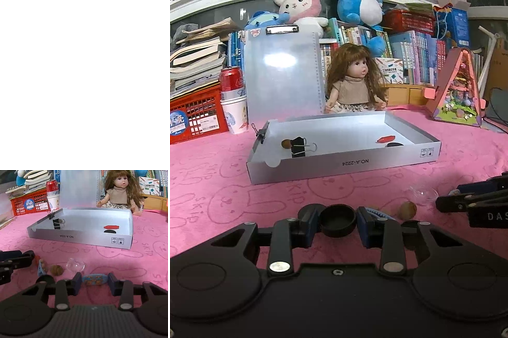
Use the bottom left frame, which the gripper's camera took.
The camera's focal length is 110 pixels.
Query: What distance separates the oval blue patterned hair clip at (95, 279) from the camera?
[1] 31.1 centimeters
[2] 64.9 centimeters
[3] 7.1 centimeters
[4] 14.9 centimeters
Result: 4
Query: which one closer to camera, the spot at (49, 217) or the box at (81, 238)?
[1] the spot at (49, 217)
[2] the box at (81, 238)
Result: 2
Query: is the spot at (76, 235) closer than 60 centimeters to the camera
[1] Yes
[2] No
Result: 1
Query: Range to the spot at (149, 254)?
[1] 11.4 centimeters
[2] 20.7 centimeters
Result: 2
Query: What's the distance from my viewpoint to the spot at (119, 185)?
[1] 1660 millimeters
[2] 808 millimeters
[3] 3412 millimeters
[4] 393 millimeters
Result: 4
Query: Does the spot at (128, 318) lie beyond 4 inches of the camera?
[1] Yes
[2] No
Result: 2
